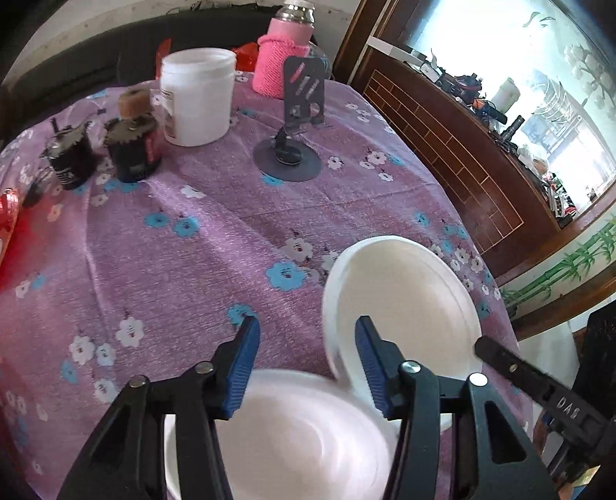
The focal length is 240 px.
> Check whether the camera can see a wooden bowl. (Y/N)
N
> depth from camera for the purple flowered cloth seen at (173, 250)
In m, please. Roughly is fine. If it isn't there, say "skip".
0.17 meters
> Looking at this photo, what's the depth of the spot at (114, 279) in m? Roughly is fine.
0.14 meters
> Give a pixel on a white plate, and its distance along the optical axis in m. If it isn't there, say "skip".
(408, 304), 0.17 meters
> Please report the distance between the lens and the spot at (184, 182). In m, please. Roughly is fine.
0.20 meters
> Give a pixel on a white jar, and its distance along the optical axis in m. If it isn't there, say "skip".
(196, 96), 0.18 meters
